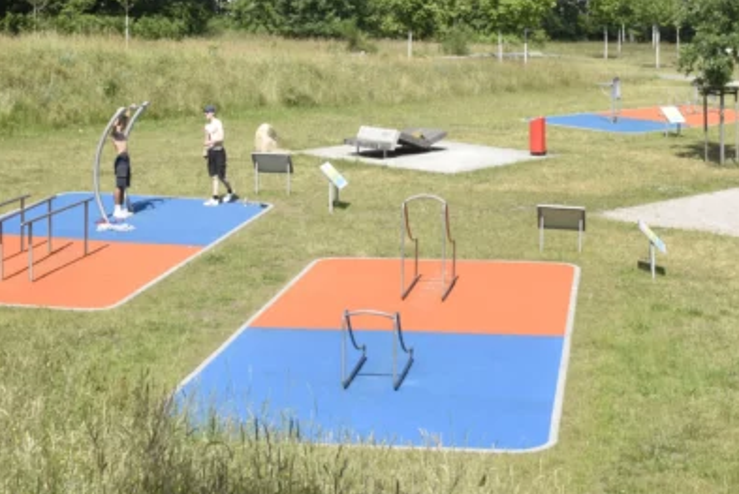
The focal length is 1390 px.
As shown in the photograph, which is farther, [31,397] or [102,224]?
[102,224]

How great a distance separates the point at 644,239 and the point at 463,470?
45.0ft

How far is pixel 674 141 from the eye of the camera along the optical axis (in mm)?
34761

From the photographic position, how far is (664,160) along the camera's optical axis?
3072cm

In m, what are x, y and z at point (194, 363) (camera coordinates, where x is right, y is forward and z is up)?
(-1.75, 14.33, -1.16)

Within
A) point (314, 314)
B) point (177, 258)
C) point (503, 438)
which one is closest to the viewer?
point (503, 438)

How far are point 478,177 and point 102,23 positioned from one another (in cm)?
3543

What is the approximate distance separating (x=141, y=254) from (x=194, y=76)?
2001cm

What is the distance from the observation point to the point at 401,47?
63.2m

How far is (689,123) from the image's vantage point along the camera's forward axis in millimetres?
40293

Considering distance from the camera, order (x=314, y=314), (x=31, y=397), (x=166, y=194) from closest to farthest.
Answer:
(x=31, y=397)
(x=314, y=314)
(x=166, y=194)

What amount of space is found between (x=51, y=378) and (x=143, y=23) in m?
51.4

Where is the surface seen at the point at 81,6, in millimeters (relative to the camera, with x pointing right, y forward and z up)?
(-12448, 60880, 10475)

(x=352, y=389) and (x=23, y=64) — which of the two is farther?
(x=23, y=64)

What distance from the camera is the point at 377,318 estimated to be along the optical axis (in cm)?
1608

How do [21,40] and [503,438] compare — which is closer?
[503,438]

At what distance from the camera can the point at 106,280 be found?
18.1 m

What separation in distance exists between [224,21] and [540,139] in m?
42.0

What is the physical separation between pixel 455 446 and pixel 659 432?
178 cm

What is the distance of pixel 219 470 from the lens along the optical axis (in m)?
7.29

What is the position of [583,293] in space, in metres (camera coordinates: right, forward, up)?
(2.67, 17.20, -0.59)

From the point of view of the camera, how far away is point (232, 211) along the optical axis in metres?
23.3

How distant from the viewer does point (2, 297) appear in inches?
673
